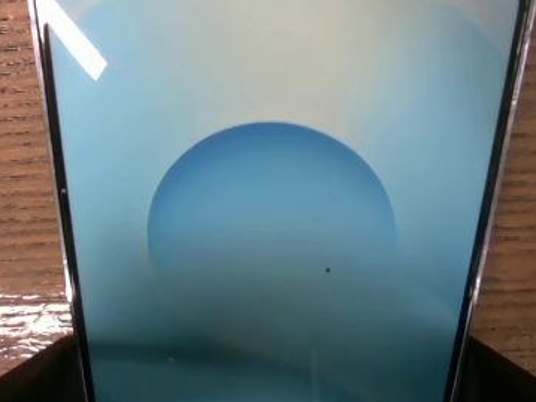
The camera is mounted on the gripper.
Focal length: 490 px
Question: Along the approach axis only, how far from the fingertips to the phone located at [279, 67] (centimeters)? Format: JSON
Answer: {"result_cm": 0.5}

